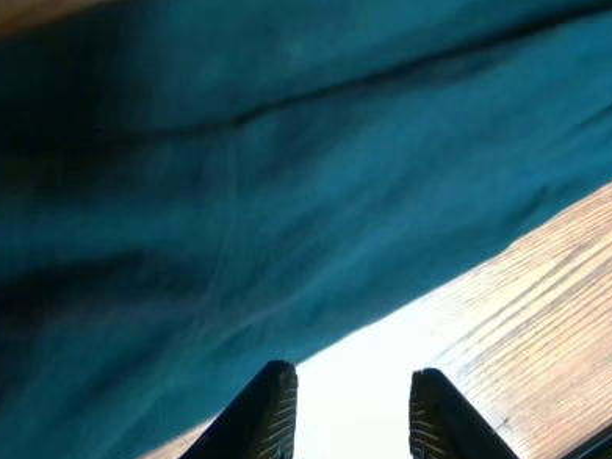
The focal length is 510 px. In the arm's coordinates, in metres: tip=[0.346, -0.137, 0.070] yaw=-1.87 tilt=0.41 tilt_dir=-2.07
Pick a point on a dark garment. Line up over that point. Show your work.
Dark garment: pixel (169, 188)
Where the gripper would land: (265, 214)
Gap right in the picture ≈ -0.024 m
Gap up in the picture ≈ 0.014 m
Picture right, in the arm's axes = (cos(yaw), sin(yaw)) = (cos(-1.87), sin(-1.87)) = (-0.295, -0.956)
Picture up, in the arm's axes = (-sin(yaw), cos(yaw)) = (0.956, -0.295)
Move = gap right * picture right + gap up * picture up = -0.024 * (-0.295, -0.956) + 0.014 * (0.956, -0.295) = (0.020, 0.019) m
Target = tip + move = (0.346, -0.137) + (0.020, 0.019) = (0.366, -0.118) m
Distance to move = sqrt(0.020^2 + 0.019^2) = 0.028 m
Already lined up (within 0.02 m)? 0.028 >= 0.02, so no
